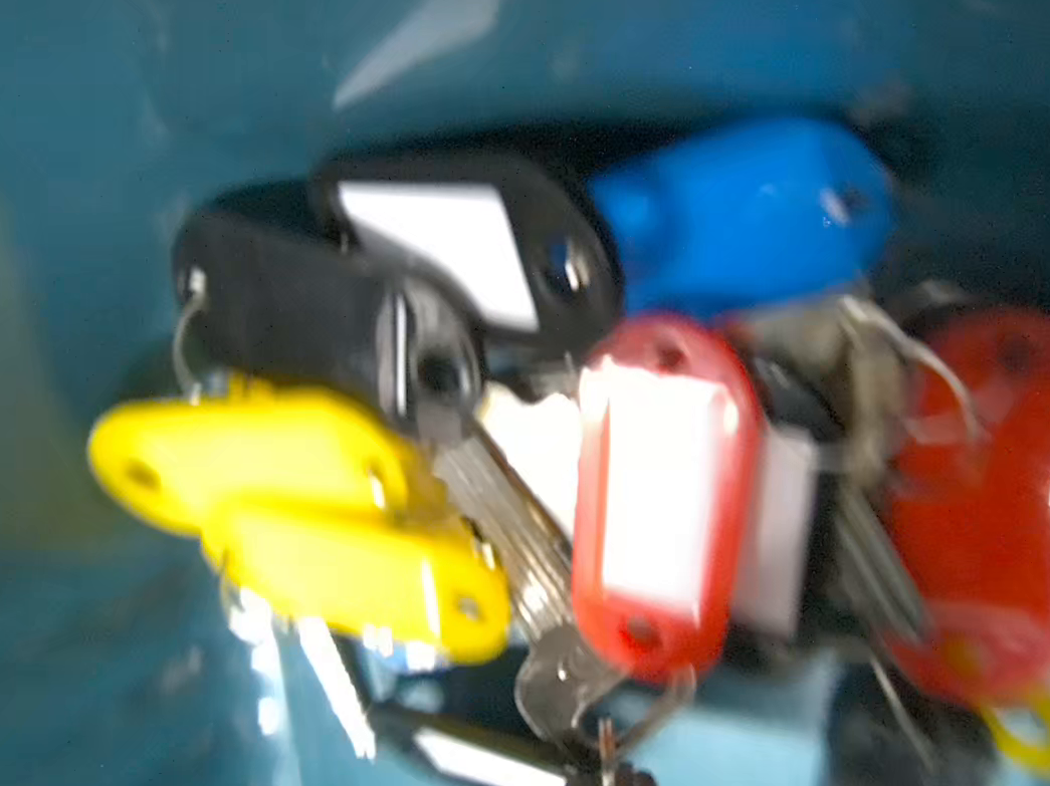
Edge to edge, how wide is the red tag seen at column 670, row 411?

0.8 inches

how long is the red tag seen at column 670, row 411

1.8 inches

